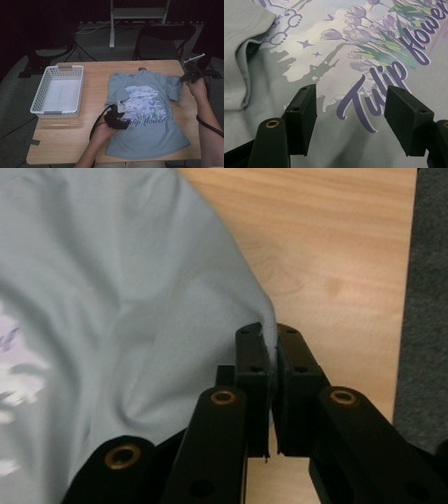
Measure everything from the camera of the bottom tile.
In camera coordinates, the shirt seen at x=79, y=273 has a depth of 185 mm.
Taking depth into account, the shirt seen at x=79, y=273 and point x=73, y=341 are 41 mm apart.
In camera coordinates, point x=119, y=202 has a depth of 194 mm.
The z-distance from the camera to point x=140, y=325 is 178 mm.
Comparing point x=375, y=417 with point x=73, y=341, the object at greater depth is point x=73, y=341.
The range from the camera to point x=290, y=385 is 80 mm.
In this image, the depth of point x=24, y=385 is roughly 169 mm.
